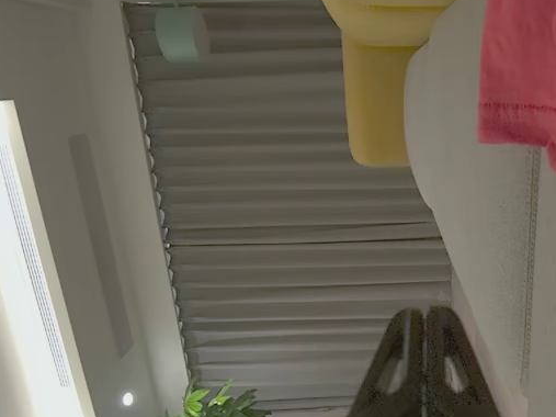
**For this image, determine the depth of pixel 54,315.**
About 3.34 meters

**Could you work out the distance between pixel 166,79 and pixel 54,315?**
About 1.59 meters

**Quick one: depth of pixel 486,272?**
About 0.66 meters

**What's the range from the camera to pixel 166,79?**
About 3.84 meters

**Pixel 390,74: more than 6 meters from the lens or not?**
No

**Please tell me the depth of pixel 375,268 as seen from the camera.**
About 3.84 meters

